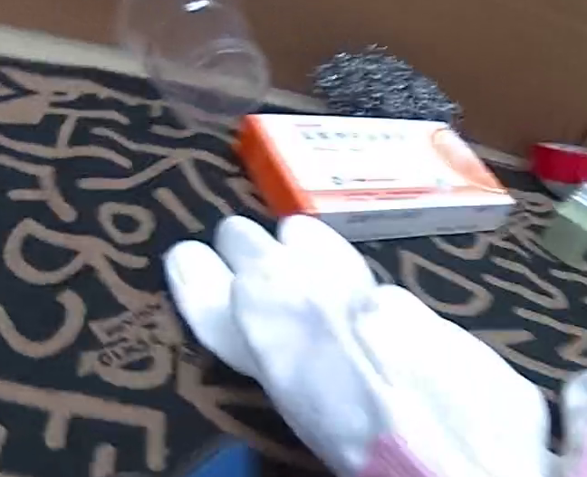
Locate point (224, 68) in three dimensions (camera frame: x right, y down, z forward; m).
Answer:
(-0.032, -0.075, 0.293)

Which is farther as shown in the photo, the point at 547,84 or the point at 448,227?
the point at 547,84

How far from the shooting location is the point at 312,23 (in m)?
0.354

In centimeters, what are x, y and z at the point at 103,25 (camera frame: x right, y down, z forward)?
(-10.8, -11.7, 35.2)

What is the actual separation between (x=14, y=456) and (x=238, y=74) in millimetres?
188

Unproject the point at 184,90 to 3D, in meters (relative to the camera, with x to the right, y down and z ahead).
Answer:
(-0.051, -0.066, 0.298)

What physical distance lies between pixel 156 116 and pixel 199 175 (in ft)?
0.155

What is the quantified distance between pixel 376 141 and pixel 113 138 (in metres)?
0.118

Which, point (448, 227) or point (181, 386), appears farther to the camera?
point (448, 227)

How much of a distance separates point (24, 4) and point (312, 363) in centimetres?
29.0

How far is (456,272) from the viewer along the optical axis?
28.2 centimetres

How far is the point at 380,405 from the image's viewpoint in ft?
0.473

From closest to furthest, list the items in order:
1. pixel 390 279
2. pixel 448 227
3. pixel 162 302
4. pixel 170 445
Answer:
pixel 170 445 < pixel 162 302 < pixel 390 279 < pixel 448 227

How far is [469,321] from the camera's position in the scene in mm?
259

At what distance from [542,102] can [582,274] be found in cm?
12.3

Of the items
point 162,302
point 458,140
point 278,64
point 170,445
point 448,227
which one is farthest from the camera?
point 278,64

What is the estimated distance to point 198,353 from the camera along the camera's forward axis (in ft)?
0.690

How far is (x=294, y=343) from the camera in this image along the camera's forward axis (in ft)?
0.549

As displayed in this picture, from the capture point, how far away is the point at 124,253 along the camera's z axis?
9.24 inches

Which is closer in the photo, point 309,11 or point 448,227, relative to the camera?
point 448,227

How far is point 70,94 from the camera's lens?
30.4 cm

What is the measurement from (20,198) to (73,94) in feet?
0.271

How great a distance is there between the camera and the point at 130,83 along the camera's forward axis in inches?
12.89
